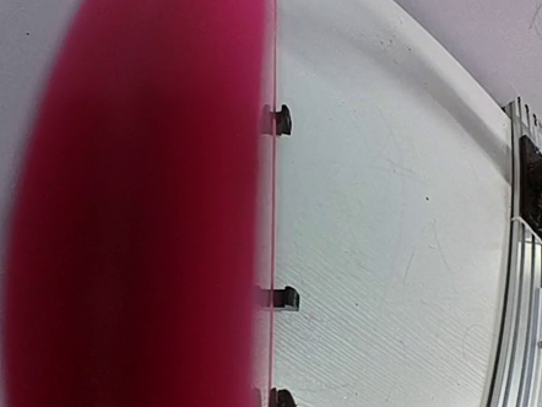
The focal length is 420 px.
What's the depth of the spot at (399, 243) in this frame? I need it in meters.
~0.404 m

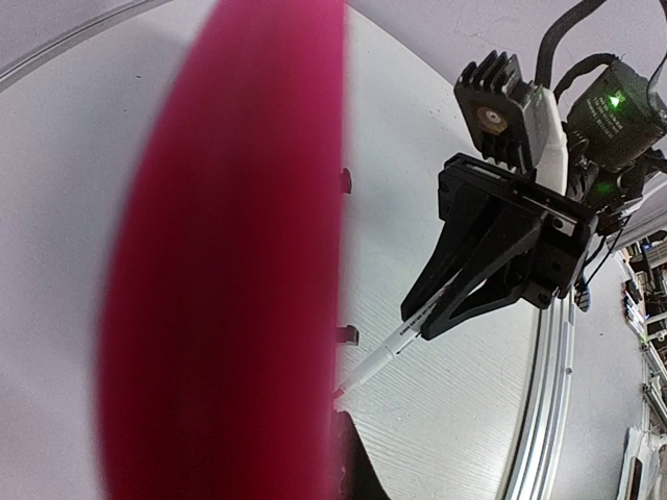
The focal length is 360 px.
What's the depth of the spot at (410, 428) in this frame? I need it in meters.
~0.298 m

